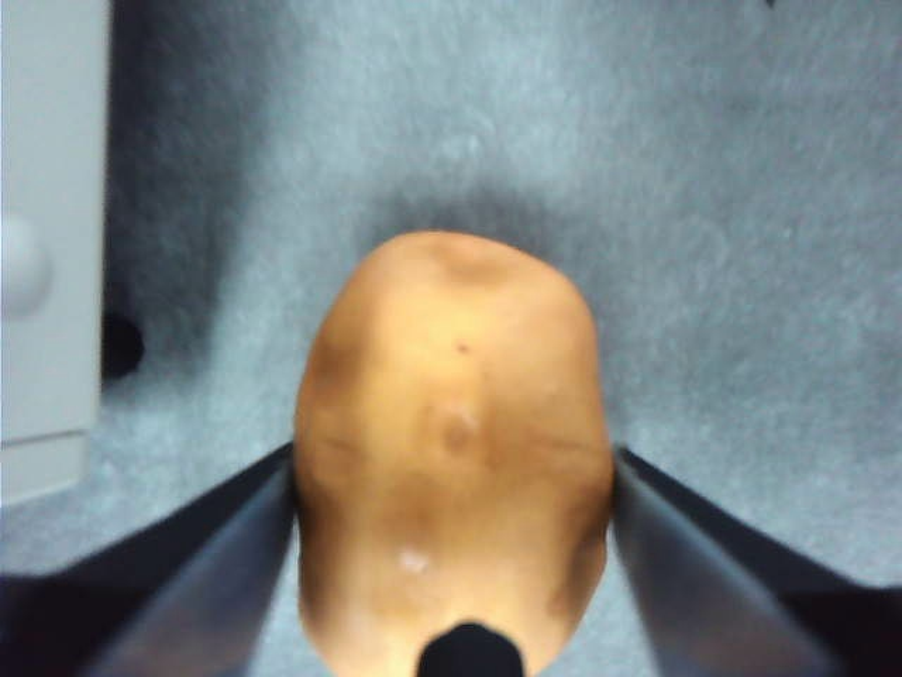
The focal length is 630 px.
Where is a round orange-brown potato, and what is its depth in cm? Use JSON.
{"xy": [455, 464], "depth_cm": 9.7}
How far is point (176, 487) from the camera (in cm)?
17.9
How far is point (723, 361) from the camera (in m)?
0.155
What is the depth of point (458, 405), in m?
0.099
